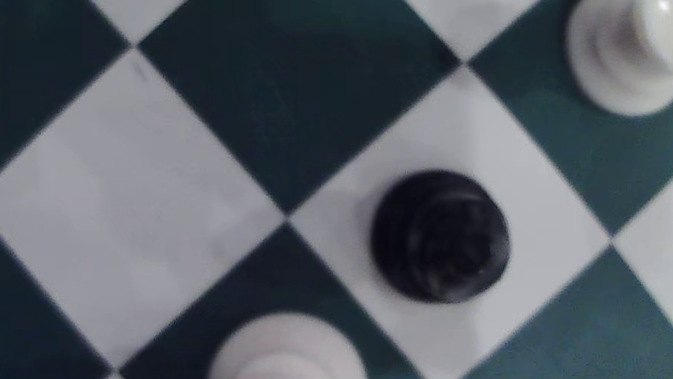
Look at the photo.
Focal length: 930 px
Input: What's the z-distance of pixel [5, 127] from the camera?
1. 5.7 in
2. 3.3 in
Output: 1. 5.7 in
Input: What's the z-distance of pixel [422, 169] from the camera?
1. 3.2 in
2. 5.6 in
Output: 2. 5.6 in
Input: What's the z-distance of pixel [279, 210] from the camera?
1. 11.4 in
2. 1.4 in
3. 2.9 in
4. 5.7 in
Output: 4. 5.7 in
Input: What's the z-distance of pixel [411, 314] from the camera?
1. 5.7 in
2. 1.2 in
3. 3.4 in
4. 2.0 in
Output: 1. 5.7 in
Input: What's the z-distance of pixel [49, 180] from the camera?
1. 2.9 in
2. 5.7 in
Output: 2. 5.7 in
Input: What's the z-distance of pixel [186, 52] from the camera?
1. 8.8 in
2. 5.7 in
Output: 2. 5.7 in
